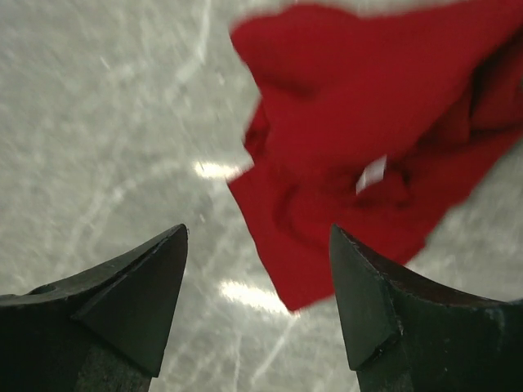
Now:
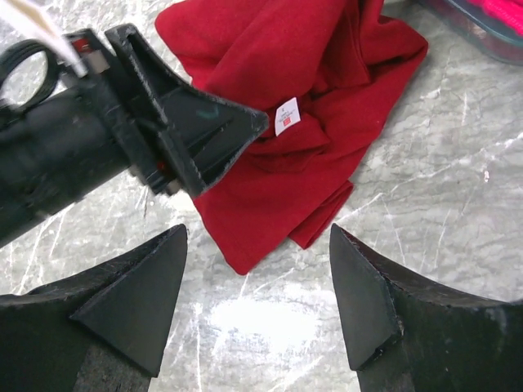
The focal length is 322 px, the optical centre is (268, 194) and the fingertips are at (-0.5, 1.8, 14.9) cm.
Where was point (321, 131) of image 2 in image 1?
[403, 188]
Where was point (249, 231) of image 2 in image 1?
[308, 273]
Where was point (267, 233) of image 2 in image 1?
[326, 276]
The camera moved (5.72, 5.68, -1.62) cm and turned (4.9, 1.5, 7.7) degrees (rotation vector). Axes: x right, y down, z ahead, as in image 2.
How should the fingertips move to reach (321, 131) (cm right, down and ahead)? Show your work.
Same point in image 1: (403, 188)
Lens distortion: small
Corrected for the turn = (403, 188) rotated by (-4.9, -1.5, -7.7) degrees = (393, 198)
Disparity in x = 393 - 321 = 72 px
Pixels from centre = 393 - 268 = 125 px
Depth = (focal length · move right - pixels from centre · move ahead) / disparity = (322 · 5.72 - 125 · (-1.62)) / 72 = (1841.84 - (-202.5)) / 72 = 2044.34 / 72 = 28.4 cm
Right of the camera = (x - centre x) · depth / focal length = (321 - 268) · 28.4 / 322 = 4.7 cm
Down from the camera = (y - centre y) · depth / focal length = (131 - 194) · 28.4 / 322 = -5.6 cm
From the fingertips = (right, down, depth) - fingertips = (4.7, -5.6, 28.4) - (-0.5, 1.8, 14.9) = (5.2, -7.4, 13.5) cm
Between the fingers? no
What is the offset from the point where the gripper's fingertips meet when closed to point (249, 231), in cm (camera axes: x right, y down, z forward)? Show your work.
Same point in image 1: (308, 273)
Lens distortion: small
Corrected for the turn = (308, 273) rotated by (-4.9, -1.5, -7.7) degrees = (313, 297)
Disparity in y = 297 - 231 = 66 px
Pixels from centre = 297 - 194 = 103 px
Depth = (focal length · move down - pixels from centre · move ahead) / disparity = (322 · 5.68 - 103 · (-1.62)) / 66 = (1828.96 - (-166.86)) / 66 = 1995.82 / 66 = 30.2 cm
Right of the camera = (x - centre x) · depth / focal length = (249 - 268) · 30.2 / 322 = -1.8 cm
Down from the camera = (y - centre y) · depth / focal length = (231 - 194) · 30.2 / 322 = 3.5 cm
From the fingertips = (right, down, depth) - fingertips = (-1.8, 3.5, 30.2) - (-0.5, 1.8, 14.9) = (-1.3, 1.7, 15.3) cm
Between the fingers? no
